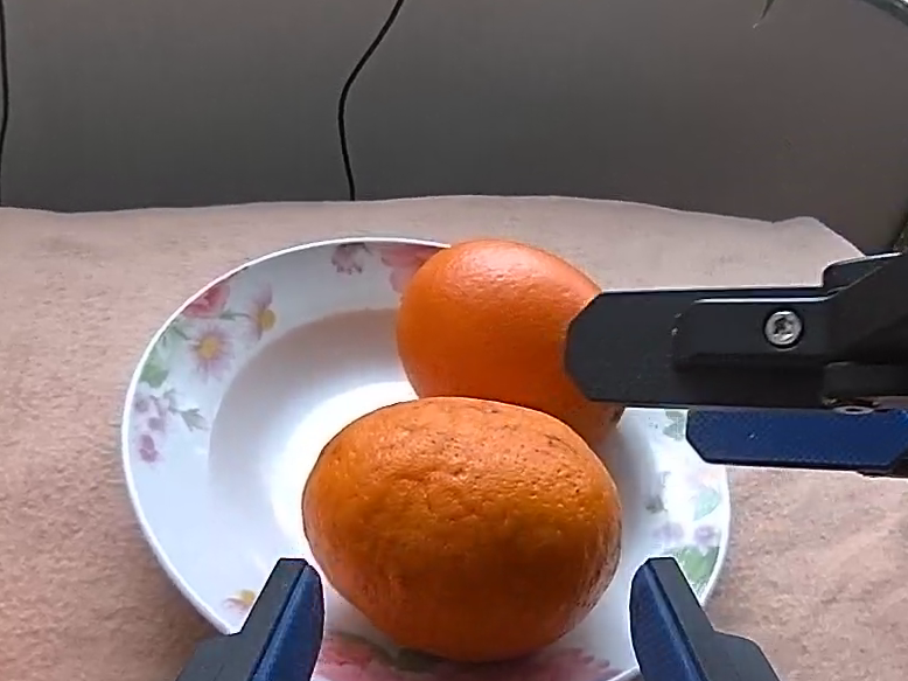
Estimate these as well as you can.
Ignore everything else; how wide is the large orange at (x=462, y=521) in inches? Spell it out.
Three inches.
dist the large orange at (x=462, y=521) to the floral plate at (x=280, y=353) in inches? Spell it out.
Five inches.
